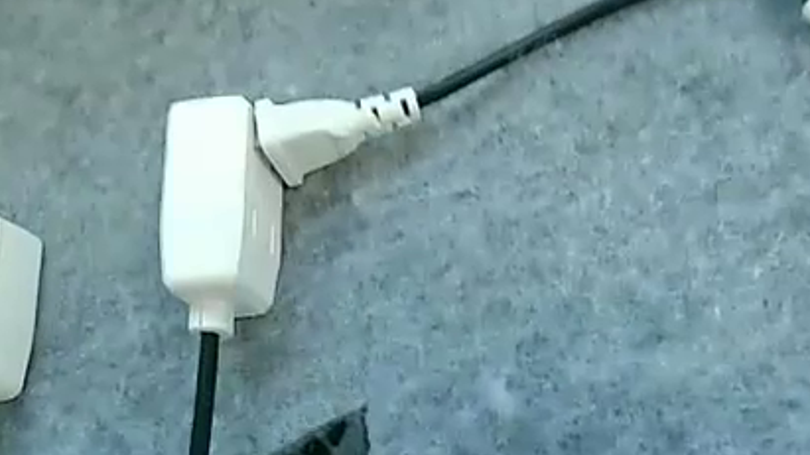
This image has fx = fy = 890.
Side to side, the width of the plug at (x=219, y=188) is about 3.0 cm.
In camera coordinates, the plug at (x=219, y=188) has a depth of 20.3 cm.
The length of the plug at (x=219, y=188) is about 5.6 cm.
